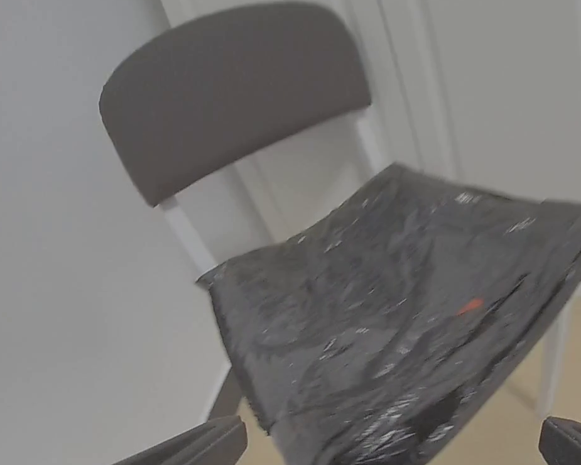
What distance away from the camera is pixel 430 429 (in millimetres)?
186

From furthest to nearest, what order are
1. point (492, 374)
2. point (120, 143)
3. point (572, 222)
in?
point (120, 143), point (572, 222), point (492, 374)

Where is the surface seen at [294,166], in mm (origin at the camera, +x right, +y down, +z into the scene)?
(5, -140, 705)

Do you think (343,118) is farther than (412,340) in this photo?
Yes

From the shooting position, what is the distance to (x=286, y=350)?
29.2cm

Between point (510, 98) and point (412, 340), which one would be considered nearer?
point (412, 340)

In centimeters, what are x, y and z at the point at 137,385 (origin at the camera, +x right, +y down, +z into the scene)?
(-34.2, 31.1, 65.4)

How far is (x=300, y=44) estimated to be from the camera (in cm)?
46.3

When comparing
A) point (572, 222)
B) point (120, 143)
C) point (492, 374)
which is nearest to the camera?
point (492, 374)

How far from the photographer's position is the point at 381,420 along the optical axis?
17.4cm

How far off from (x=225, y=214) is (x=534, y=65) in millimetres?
714

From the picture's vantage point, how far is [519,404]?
505mm

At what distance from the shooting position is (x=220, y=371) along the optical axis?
0.88 metres

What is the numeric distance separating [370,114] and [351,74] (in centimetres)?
10.3

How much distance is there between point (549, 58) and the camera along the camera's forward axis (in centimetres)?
39.5

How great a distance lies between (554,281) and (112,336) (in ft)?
2.43

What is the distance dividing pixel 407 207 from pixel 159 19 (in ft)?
2.07

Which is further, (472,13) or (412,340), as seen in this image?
(472,13)

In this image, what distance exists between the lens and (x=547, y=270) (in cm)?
22.3

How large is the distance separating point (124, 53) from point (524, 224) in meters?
0.73

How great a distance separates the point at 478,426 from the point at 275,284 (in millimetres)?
522

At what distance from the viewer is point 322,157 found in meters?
0.67

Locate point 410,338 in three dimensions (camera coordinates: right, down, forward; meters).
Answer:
(0.096, 0.088, 0.246)
